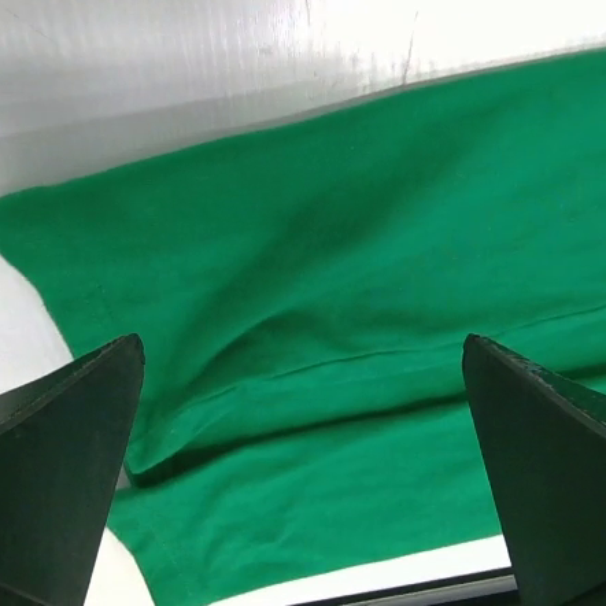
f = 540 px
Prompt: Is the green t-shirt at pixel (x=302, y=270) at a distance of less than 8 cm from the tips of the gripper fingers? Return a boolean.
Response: True

